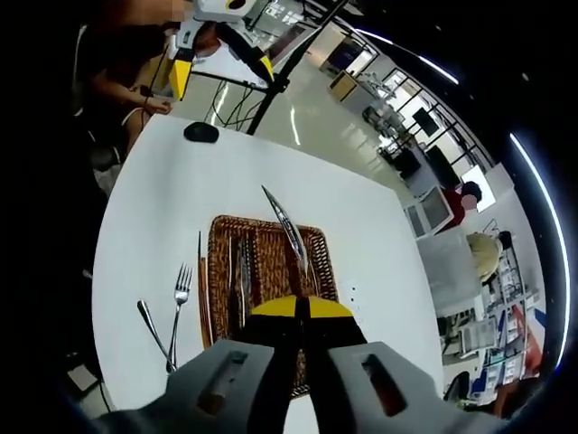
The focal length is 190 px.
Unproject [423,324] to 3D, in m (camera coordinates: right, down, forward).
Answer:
(0.533, 0.489, 0.586)

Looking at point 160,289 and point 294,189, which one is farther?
point 294,189

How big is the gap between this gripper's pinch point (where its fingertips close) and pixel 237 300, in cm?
24.6

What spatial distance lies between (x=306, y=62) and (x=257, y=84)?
22.825 feet

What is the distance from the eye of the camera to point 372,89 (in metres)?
4.460

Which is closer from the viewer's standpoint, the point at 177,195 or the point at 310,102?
the point at 177,195

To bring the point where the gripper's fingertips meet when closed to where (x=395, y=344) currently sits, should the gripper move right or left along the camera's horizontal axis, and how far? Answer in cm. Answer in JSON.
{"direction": "right", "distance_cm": 30.5}

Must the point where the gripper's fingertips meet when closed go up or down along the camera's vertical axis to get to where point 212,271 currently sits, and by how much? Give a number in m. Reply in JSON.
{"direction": "down", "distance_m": 0.047}

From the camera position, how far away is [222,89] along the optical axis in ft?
6.915

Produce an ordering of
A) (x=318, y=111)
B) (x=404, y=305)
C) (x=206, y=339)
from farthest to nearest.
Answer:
(x=318, y=111)
(x=404, y=305)
(x=206, y=339)

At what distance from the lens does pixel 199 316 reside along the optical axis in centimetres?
26.2

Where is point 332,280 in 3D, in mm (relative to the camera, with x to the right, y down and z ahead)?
(73, 154, 396)

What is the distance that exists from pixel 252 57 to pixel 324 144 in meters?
2.792

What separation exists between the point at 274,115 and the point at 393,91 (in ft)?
14.062

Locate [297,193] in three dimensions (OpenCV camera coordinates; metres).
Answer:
(-0.006, -0.052, 0.553)

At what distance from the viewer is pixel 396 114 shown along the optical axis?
4.738 metres

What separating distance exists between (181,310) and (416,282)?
0.872m

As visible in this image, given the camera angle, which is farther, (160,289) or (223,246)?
(223,246)

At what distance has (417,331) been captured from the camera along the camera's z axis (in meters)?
0.545

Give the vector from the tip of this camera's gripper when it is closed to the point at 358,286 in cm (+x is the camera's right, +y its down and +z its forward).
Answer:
(15.7, 16.1, 37.3)

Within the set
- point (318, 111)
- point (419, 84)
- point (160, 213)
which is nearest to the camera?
point (160, 213)

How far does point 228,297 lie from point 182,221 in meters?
0.174

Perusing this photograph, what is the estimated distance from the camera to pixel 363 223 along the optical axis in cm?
66.5

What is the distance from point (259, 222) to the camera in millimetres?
373

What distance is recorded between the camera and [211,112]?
1.735m

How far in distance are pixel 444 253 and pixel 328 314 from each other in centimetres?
111.7

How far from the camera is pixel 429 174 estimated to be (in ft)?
11.680
